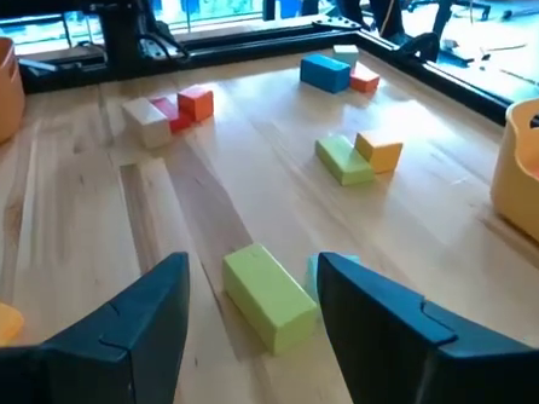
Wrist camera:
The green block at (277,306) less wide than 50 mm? Yep.
